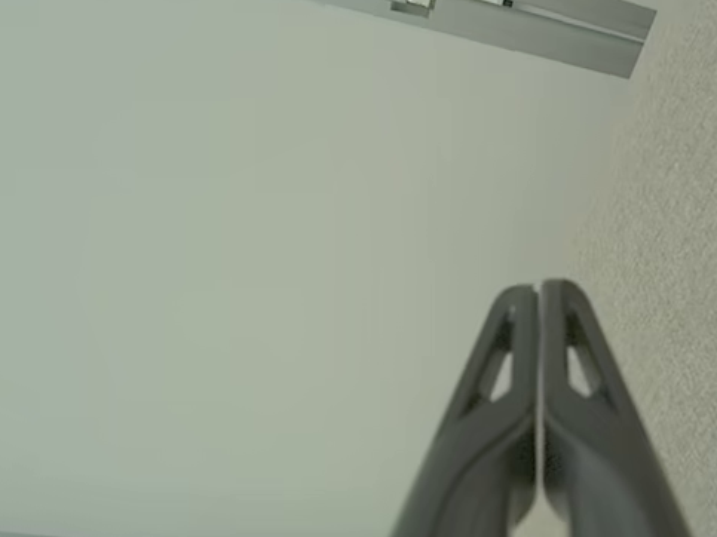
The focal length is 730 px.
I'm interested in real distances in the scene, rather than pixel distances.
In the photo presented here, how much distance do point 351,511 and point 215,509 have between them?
20.5 centimetres

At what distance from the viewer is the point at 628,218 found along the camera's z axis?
355 millimetres

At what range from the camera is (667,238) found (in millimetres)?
307

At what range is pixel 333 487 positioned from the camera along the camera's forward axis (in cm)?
116.7

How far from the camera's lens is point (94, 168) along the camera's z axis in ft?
2.798

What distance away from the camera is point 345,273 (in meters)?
0.906

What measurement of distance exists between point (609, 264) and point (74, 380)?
859 millimetres

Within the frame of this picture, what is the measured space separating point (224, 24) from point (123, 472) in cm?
71.6

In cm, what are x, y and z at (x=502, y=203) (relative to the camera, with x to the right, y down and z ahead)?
(16.2, -7.3, 81.8)

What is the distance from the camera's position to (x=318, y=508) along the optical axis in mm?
1202

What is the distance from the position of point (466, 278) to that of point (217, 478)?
1.728 ft

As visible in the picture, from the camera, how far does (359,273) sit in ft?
2.966

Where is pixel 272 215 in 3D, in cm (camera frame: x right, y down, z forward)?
(-9.4, -6.0, 86.8)

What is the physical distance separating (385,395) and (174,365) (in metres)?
0.276

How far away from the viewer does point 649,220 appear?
1.088 feet

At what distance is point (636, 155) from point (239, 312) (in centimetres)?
67.2

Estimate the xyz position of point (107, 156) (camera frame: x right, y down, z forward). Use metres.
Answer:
(-0.260, -0.120, 0.843)

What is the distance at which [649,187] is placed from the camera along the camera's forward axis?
340 mm
